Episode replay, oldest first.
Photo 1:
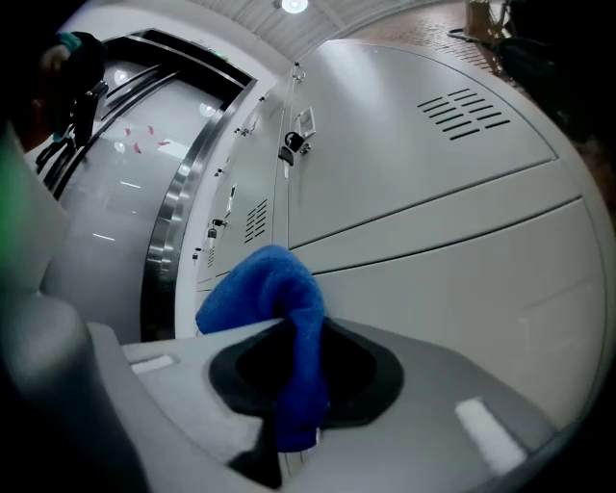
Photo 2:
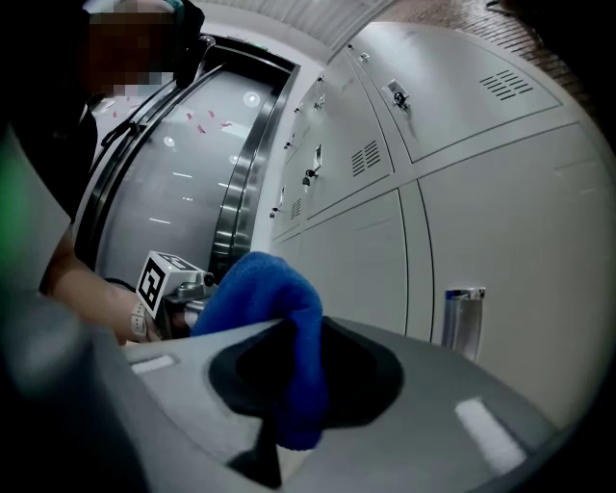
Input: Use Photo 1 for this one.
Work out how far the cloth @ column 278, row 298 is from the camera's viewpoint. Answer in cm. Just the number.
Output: 9.7
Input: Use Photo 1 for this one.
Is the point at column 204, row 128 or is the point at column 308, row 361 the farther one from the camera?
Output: point at column 204, row 128
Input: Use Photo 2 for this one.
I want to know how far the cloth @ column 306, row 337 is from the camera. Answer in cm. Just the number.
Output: 8.7
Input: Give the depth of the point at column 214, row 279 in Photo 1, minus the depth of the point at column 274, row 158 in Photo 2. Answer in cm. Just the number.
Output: -44.7
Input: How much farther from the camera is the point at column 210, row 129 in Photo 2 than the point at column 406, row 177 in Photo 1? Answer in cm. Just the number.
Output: 71.0
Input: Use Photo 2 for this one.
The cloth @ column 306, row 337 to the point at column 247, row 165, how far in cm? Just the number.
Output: 95.6
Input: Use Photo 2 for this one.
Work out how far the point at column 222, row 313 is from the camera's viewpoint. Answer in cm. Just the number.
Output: 8.1
